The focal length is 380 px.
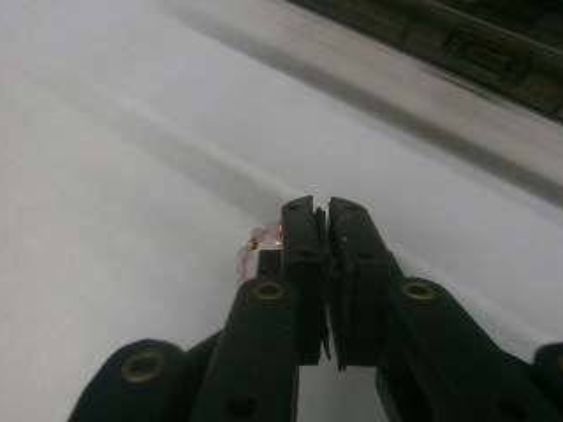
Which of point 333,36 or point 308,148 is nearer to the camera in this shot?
point 308,148

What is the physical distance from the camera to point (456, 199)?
14.2 centimetres

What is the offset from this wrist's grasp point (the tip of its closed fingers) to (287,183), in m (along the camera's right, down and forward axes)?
(-0.007, -0.017, 0.030)

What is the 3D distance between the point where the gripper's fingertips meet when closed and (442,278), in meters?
0.049

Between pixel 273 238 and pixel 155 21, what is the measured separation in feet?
0.479

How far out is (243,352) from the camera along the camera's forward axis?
0.180 feet

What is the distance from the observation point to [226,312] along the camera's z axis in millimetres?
118

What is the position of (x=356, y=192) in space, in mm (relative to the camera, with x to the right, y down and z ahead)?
(28, -7, 141)

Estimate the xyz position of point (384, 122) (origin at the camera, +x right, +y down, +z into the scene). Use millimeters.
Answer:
(43, -37, 159)

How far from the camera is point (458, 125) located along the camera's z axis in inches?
6.29

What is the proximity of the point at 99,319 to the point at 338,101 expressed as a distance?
123mm

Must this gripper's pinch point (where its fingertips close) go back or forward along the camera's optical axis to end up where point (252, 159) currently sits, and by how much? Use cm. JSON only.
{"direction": "forward", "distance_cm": 3.4}

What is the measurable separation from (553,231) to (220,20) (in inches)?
6.71

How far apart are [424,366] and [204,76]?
15.0 centimetres

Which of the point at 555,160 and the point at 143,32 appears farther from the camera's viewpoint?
the point at 143,32

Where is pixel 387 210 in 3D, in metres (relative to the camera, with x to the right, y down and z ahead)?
(0.039, 0.000, 0.138)

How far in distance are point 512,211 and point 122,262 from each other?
139 millimetres

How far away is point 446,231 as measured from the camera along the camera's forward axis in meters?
0.135

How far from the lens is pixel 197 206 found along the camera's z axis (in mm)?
136

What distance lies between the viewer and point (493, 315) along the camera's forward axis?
0.396 ft

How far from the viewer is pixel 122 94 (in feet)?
0.526

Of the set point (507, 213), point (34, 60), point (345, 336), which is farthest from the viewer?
point (34, 60)

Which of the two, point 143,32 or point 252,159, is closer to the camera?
point 252,159

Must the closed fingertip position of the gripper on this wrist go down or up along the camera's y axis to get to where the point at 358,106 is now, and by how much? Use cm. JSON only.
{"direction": "up", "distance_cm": 5.1}

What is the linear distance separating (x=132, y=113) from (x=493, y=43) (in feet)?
0.484

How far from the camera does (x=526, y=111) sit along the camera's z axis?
0.543 ft

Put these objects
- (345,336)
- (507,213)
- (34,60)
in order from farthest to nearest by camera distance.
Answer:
(34,60), (507,213), (345,336)
